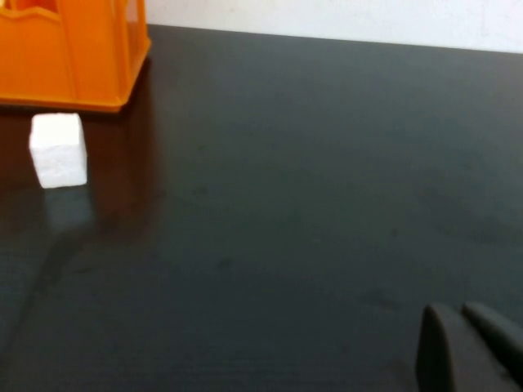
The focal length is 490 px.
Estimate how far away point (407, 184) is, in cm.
35.8
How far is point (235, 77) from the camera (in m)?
0.466
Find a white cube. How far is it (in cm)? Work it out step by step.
Position in the image: (58, 150)
Opposite edges: (54, 114), (61, 186)
Apparent size = sqrt((61 - 54)^2 + (186 - 114)^2) = 72 px
Physical size ≈ 4.7 cm
Depth = focal length * physical size / apparent size = 490 * 4.7 / 72 = 32.0 cm
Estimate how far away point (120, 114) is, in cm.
39.5
